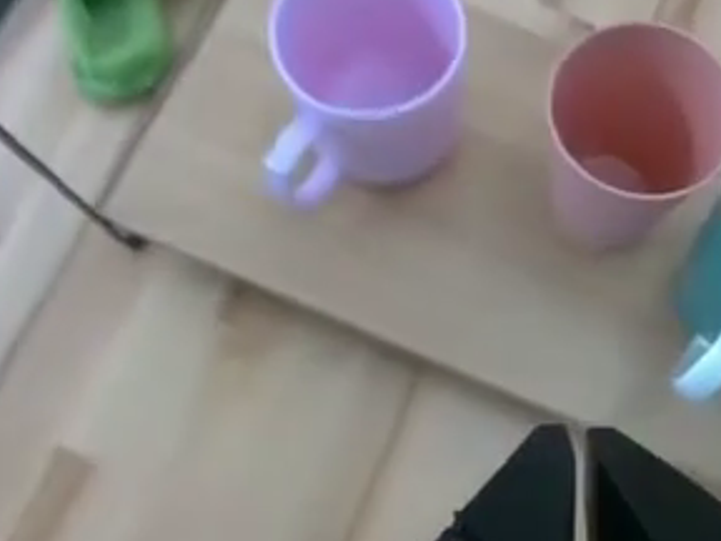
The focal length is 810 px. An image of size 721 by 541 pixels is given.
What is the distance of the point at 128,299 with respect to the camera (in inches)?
19.29

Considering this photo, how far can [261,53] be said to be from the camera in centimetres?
47.7

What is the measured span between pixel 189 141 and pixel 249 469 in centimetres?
18.1

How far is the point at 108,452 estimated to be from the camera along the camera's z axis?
1.529ft

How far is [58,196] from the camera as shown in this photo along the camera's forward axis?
20.23 inches

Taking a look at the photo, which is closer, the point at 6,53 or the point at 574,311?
the point at 574,311

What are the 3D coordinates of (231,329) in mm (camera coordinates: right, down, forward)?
(-70, 34, 478)

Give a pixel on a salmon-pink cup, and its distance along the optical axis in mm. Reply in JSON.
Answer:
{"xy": [642, 118], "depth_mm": 376}

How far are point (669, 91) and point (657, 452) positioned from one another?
7.02 inches

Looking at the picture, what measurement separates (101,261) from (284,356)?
120 millimetres

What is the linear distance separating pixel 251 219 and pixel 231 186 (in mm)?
22

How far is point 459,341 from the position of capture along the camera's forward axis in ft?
1.370

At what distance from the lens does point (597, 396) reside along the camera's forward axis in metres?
0.402

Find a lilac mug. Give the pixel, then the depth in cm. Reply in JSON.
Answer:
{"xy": [366, 53], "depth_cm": 43.7}

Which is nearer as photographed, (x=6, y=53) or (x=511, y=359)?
(x=511, y=359)

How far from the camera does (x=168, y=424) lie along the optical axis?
1.530ft

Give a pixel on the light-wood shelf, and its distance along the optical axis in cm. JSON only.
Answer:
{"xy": [446, 291], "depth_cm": 42.6}

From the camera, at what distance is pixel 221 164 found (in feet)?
1.511

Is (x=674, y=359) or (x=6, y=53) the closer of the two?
(x=674, y=359)

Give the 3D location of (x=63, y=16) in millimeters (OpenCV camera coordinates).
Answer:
(-168, -147, 516)
